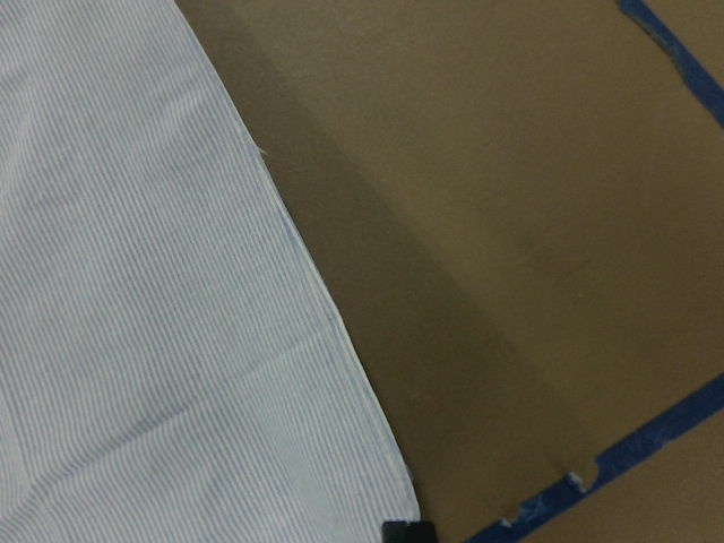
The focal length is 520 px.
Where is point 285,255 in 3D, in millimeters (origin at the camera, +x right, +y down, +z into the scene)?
(-33, -6, 219)

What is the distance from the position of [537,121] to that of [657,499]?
15.0 centimetres

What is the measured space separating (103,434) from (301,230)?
0.117m

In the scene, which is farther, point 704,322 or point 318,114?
point 318,114

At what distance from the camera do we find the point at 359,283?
0.215m

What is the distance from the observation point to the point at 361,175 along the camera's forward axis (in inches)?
8.71

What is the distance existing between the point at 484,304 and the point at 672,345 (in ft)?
0.229

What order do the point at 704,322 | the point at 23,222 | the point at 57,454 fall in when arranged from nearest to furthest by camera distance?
the point at 704,322, the point at 57,454, the point at 23,222

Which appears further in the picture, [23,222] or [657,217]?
[23,222]

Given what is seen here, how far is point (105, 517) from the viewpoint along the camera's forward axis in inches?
8.28

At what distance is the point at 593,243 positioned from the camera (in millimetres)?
204

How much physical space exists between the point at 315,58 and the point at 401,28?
0.130ft

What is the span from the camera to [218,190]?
0.748ft

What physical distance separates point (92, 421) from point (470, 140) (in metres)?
0.195

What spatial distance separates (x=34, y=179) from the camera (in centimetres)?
23.7

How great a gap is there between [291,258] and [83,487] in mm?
126

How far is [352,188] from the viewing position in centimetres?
22.1

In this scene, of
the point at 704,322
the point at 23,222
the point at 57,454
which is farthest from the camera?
the point at 23,222

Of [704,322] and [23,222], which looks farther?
[23,222]

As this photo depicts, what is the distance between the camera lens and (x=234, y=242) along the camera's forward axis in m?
0.222

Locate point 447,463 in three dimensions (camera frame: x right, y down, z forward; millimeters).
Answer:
(32, 74, 200)

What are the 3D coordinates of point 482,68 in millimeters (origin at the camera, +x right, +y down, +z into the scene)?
(50, -85, 220)

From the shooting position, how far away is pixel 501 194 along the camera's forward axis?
0.212 m
